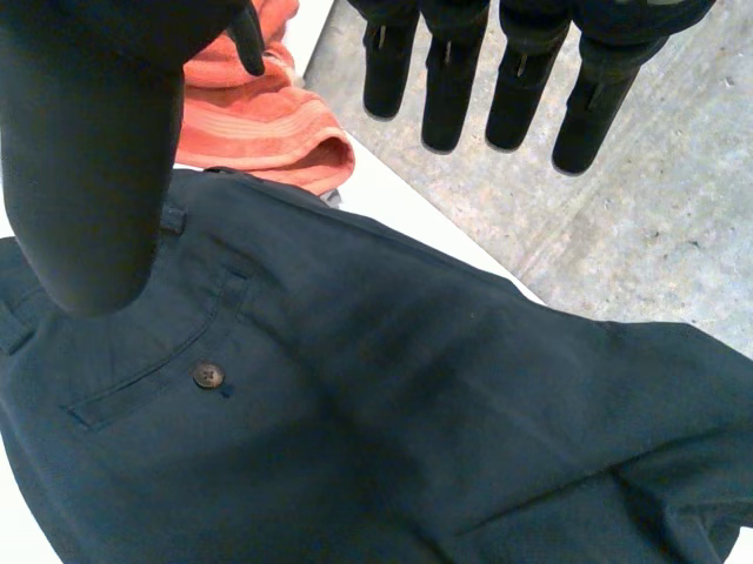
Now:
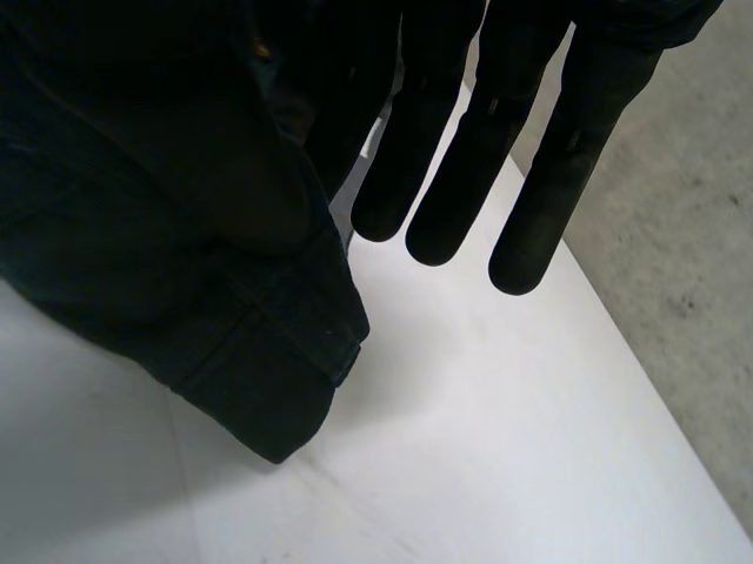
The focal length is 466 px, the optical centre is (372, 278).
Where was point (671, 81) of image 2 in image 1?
[598, 152]
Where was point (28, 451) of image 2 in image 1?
out of view
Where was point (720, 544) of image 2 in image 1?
out of view
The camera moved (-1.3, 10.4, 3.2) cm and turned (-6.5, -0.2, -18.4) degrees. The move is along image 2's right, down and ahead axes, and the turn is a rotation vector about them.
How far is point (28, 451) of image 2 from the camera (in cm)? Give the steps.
In image 1: out of view, so can't triangulate
Depth by eye ≈ 10.3 cm
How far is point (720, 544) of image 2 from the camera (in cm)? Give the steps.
In image 1: out of view, so can't triangulate
Depth by eye ≈ 38.1 cm
